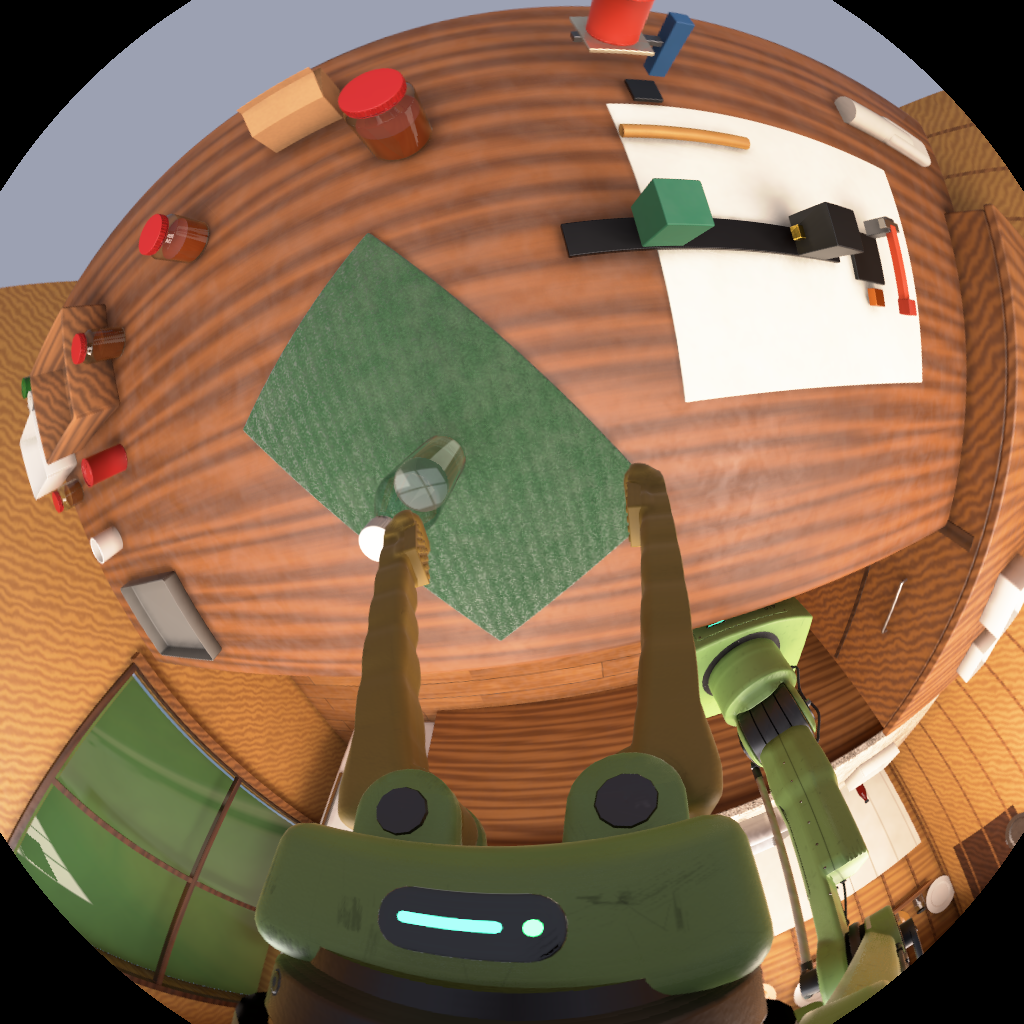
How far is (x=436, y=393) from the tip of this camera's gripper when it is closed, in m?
0.35

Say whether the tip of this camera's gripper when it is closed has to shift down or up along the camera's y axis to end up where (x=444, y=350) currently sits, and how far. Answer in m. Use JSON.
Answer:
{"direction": "up", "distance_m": 0.214}

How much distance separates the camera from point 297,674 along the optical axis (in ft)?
2.41

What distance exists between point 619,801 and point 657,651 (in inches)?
1.34

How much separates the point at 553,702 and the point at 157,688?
6.718 ft

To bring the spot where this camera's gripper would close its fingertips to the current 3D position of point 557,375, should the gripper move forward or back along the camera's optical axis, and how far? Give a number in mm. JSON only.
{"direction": "forward", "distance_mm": 292}

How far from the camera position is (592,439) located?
1.612 ft

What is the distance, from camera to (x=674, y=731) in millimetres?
49

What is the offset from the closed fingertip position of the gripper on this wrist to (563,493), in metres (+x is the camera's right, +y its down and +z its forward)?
(0.069, -0.026, 0.351)

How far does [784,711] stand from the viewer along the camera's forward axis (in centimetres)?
44.8

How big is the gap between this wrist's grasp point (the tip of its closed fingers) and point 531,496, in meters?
0.35

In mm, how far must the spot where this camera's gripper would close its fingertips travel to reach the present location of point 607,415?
362

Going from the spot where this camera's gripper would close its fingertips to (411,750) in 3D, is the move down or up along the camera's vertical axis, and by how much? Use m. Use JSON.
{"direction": "down", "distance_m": 0.049}

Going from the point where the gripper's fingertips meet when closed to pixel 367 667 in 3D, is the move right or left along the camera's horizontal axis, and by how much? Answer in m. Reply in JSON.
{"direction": "left", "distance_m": 0.042}

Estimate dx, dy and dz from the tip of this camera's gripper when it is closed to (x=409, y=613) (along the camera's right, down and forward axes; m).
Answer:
(-0.037, 0.033, -0.065)

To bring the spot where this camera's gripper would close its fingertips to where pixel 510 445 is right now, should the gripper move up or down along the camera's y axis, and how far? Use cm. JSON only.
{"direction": "up", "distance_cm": 9.1}

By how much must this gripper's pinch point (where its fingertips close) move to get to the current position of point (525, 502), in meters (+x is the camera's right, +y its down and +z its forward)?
(0.014, -0.013, 0.358)

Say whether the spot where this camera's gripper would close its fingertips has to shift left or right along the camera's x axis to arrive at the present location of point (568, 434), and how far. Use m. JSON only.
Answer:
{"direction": "right", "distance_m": 0.072}

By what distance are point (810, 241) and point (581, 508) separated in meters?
0.55

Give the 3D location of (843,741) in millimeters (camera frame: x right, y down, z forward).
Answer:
(1594, 1104, 969)
